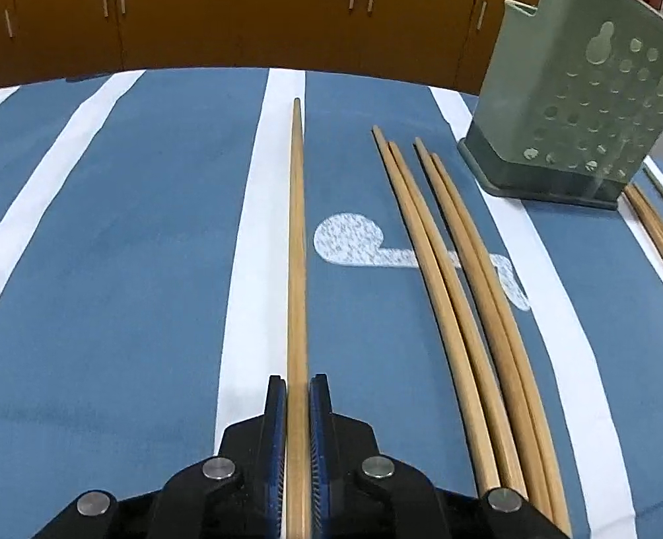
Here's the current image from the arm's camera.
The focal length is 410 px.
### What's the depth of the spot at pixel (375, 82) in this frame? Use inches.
Around 12.1 in.

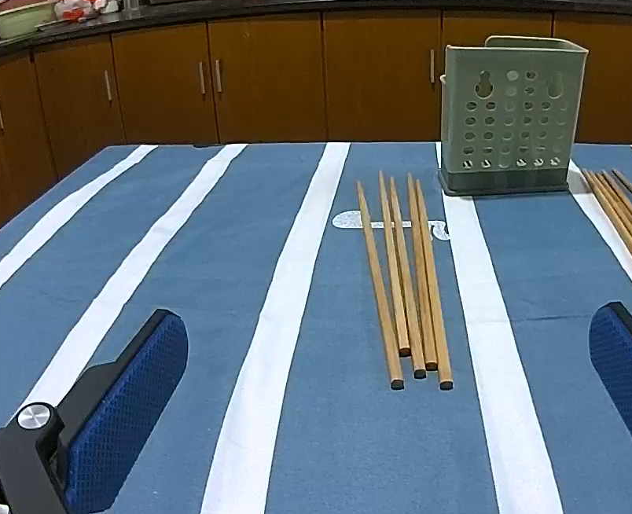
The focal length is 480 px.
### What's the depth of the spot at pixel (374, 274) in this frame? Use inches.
Around 13.7 in.

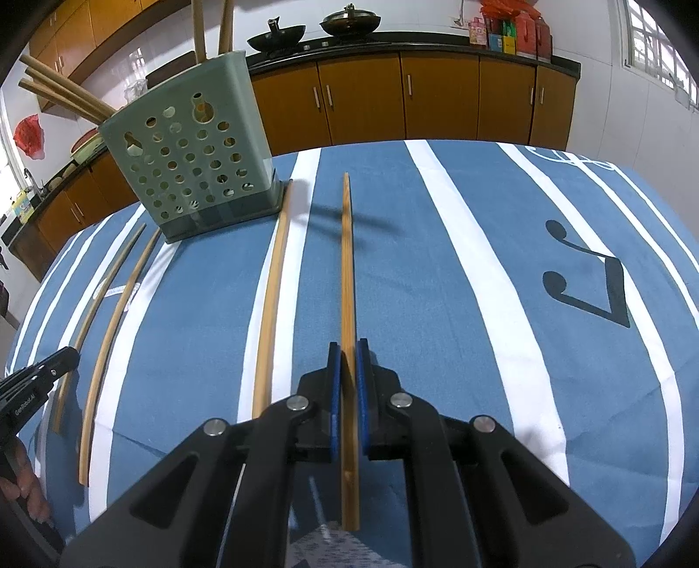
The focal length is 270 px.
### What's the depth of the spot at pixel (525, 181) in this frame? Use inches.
Around 8.8 in.

